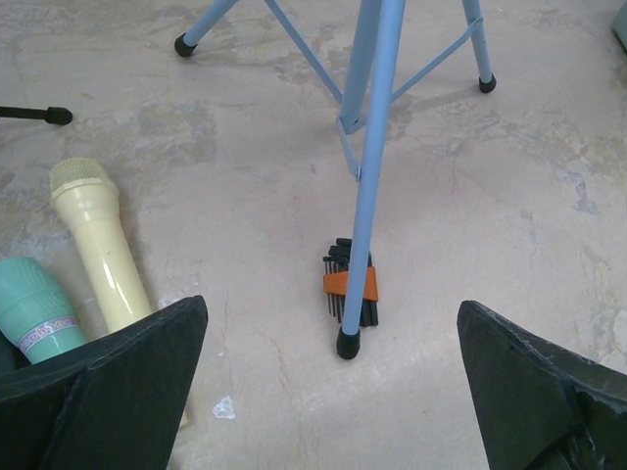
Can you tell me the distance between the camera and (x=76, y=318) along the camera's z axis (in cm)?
35.1

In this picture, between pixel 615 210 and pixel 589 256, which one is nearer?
pixel 589 256

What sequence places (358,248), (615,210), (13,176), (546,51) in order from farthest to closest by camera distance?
(546,51)
(615,210)
(13,176)
(358,248)

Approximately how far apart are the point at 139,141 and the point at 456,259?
330 mm

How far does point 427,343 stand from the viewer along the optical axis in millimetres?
364

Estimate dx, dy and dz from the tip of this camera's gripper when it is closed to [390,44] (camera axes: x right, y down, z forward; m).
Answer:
(0.038, -0.135, 0.093)

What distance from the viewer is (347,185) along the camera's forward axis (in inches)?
16.79

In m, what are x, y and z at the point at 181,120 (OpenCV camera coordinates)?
(-0.133, -0.116, 0.444)

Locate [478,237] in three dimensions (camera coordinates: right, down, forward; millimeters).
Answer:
(167, 2, 413)

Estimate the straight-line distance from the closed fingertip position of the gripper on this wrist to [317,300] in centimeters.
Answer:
22.8

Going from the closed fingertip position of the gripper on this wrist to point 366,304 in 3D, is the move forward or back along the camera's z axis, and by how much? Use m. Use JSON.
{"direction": "forward", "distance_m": 0.219}

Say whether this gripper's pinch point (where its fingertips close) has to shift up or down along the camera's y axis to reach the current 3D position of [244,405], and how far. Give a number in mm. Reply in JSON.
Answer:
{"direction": "down", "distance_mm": 108}

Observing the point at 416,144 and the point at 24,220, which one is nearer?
the point at 24,220

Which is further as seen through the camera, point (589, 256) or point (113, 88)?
point (113, 88)

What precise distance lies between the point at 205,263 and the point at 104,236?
0.266ft

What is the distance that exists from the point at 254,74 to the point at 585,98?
0.417 m

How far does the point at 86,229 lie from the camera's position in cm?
34.6

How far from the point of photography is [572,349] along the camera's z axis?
1.216ft

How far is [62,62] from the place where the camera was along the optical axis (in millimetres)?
464

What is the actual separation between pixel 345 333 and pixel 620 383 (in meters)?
0.270

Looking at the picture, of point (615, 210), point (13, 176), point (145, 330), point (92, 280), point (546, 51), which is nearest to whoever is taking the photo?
point (145, 330)

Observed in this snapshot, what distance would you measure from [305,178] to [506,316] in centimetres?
23.6

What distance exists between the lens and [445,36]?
535 millimetres

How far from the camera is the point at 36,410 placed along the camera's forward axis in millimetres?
73

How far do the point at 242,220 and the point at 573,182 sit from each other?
36.7 cm

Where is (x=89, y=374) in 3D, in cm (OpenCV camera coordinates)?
(-4.4, 2.7, 8.6)

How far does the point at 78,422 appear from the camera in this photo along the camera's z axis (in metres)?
0.083
